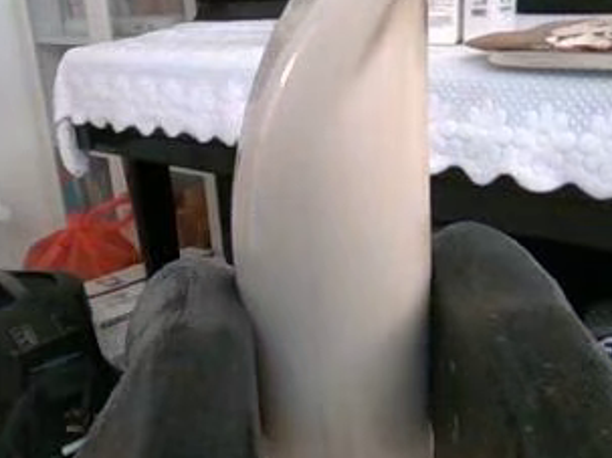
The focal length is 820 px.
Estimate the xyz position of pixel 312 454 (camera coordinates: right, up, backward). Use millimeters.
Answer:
(1, -25, -89)

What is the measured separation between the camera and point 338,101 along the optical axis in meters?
0.075

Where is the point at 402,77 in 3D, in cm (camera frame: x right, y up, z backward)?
(0.9, 1.4, -7.5)

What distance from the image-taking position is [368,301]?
0.081 metres

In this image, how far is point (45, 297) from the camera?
1.159 metres

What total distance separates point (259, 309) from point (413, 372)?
0.018 meters

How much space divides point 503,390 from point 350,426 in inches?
0.99

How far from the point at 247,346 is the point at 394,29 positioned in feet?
0.103

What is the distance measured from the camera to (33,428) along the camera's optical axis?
42.86 inches

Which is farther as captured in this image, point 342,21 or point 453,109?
point 453,109

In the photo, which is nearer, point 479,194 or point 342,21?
point 342,21

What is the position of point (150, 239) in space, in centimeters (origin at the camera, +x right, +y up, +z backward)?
(-25.0, -1.6, -131.2)

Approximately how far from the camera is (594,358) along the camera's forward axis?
72 millimetres

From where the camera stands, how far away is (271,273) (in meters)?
0.081

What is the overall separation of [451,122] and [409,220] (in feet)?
2.319

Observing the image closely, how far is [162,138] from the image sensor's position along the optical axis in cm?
107.9

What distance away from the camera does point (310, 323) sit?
0.269 feet

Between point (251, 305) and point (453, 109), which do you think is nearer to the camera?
point (251, 305)

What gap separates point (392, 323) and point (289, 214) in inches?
0.62

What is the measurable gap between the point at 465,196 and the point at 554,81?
0.136 m

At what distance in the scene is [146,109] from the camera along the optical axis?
1.078m
